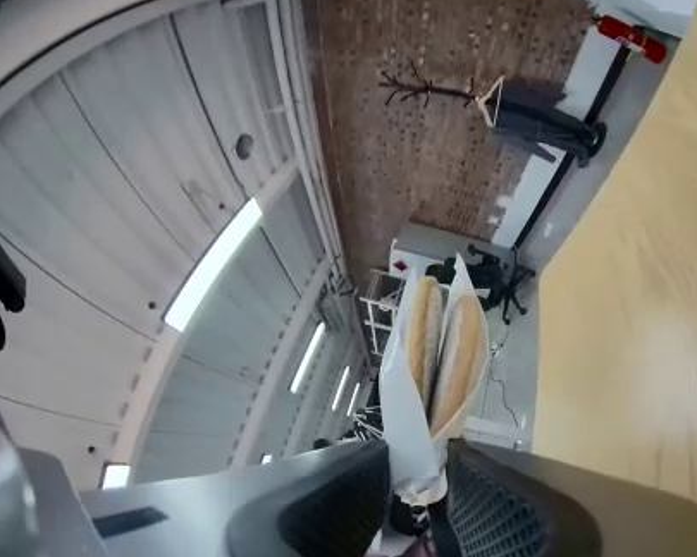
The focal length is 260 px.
1. Find the depth of the point at (572,95).
Around 1.34 m
2. What is the true 3D distance from the point at (561,217) to the point at (179,365)?
Around 3.63 m
3. I want to know how far the point at (487,257) is from the camera.
Around 2.30 m
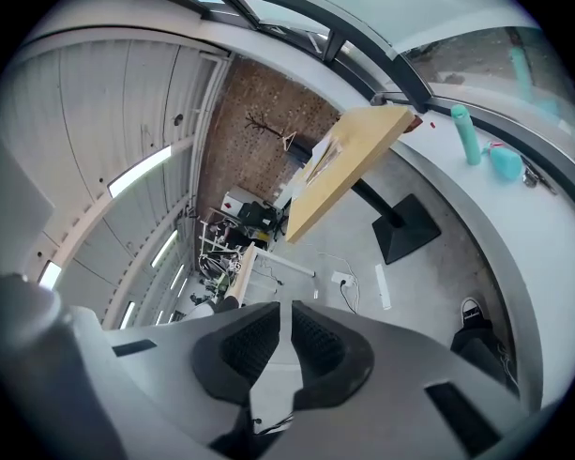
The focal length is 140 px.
4. Find the depth of the point at (297,110).
Around 2.12 m
5. What is the true 3D distance from the point at (297,110) to the point at (185,235)?
Around 5.13 m
6. I want to know how far the point at (335,179) is from the camera.
Around 0.44 m
